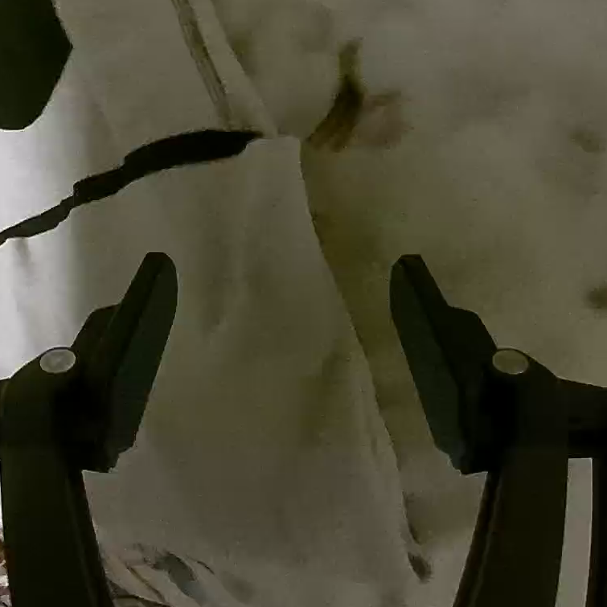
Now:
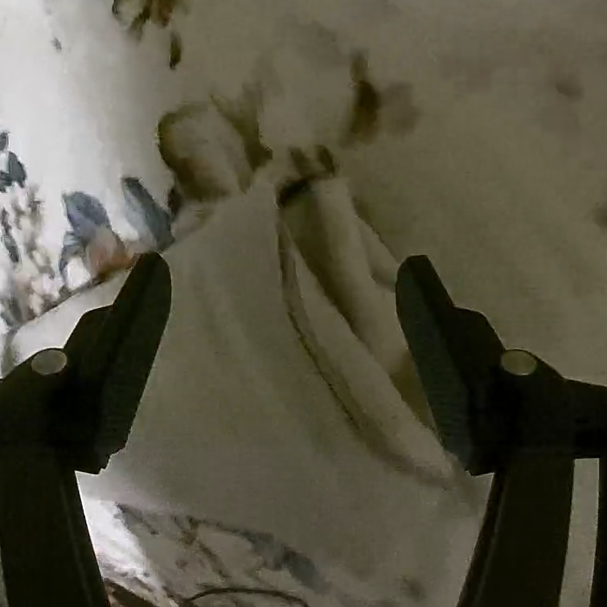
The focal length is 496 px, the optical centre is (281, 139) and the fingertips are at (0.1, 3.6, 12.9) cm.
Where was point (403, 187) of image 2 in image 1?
[371, 210]
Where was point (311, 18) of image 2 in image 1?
out of view
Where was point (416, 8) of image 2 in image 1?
[430, 8]
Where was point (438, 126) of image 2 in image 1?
[426, 149]
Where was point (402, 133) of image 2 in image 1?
[382, 147]
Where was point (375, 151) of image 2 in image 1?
[346, 161]
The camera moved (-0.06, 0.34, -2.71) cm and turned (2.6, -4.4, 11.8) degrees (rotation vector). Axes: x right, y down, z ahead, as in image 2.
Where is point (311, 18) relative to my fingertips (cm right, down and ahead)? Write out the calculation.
Match in image 1: out of view, so can't triangulate
Depth by eye ~ 18.9 cm
Right of the camera = (x - centre x) * depth / focal length = (311 - 281) * 18.9 / 496 = 1.1 cm
Down from the camera = (y - centre y) * depth / focal length = (18 - 139) * 18.9 / 496 = -4.6 cm
From the fingertips = (right, down, depth) - fingertips = (1.1, -4.6, 18.9) - (0.1, 3.6, 12.9) = (1.0, -8.2, 6.0) cm
Between the fingers? no
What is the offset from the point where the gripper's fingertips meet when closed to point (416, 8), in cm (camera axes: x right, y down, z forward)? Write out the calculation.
Match in image 1: (430, 8)
Lens distortion: small
With the camera's turn undone = (430, 8) rotated by (-2.6, 4.4, -11.8) degrees = (442, -3)
Disparity in x = 442 - 416 = 26 px
Pixels from centre = 442 - 281 = 161 px
Depth = (focal length * move right - pixels from centre * move ahead) / disparity = (496 * (-0.06) - 161 * (-2.71)) / 26 = (-29.76 - (-436.31)) / 26 = 406.55 / 26 = 15.6 cm
Right of the camera ~ 4.5 cm
Down from the camera ~ -4.3 cm
From the fingertips = (right, down, depth) - fingertips = (4.5, -4.3, 15.6) - (0.1, 3.6, 12.9) = (4.4, -7.9, 2.7) cm
Between the fingers? no
